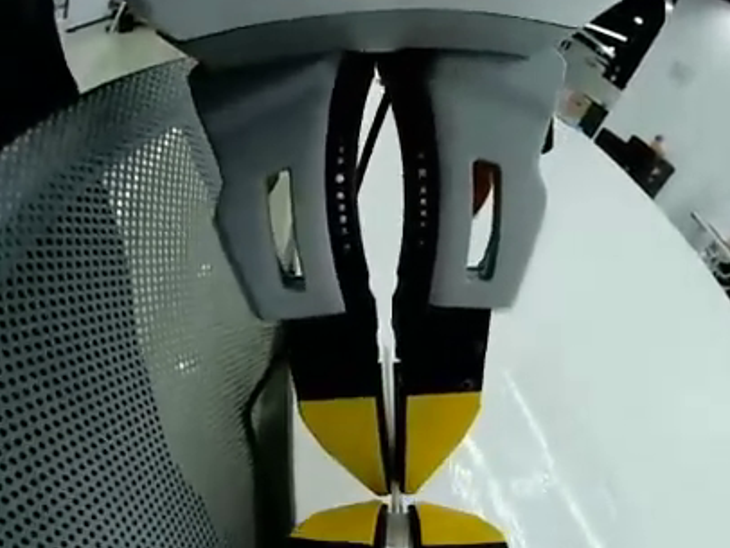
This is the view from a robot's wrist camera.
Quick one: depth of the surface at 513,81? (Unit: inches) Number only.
2.6

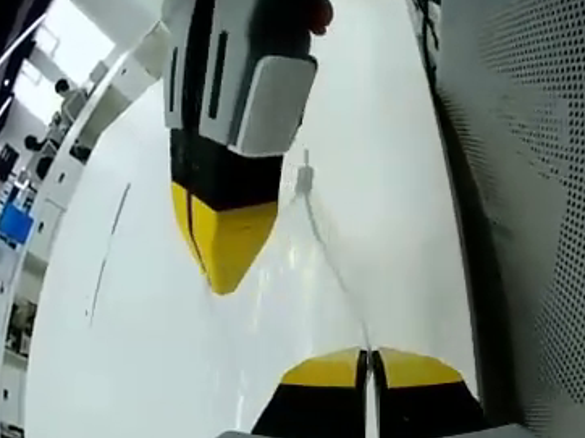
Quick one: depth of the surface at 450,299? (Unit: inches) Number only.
7.5

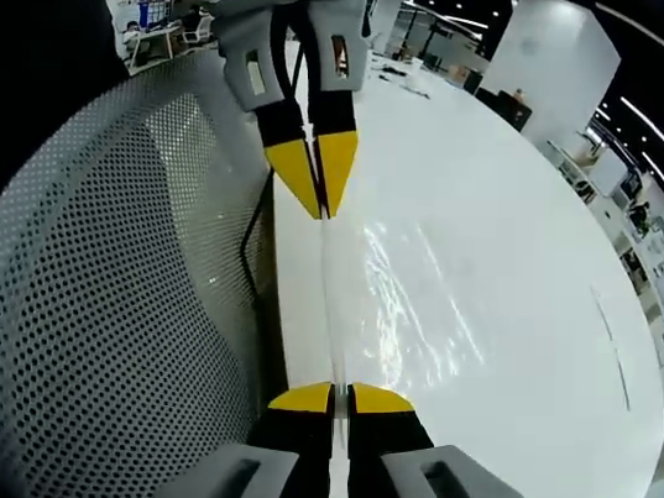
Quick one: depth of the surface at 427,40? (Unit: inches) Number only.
152.3

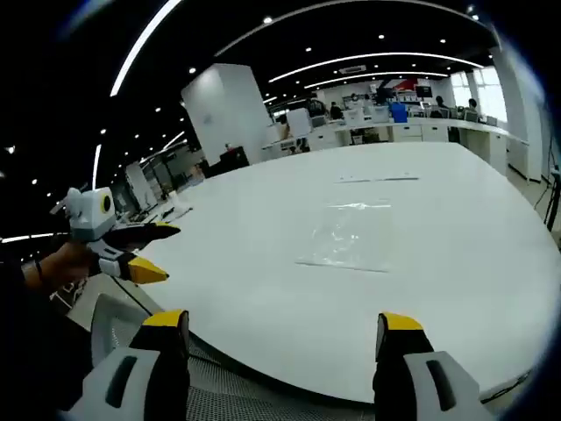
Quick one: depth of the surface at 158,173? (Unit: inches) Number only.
182.3

